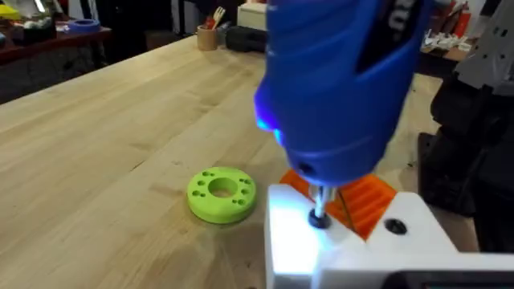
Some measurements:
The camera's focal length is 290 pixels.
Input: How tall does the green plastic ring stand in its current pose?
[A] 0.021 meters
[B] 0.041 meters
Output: A
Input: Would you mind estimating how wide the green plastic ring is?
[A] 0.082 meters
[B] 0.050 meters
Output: A
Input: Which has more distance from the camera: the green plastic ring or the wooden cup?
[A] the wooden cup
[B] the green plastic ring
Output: A
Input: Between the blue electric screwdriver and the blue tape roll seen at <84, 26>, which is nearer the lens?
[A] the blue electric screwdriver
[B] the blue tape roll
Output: A
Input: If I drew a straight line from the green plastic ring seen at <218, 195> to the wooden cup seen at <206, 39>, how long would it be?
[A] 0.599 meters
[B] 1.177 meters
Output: A
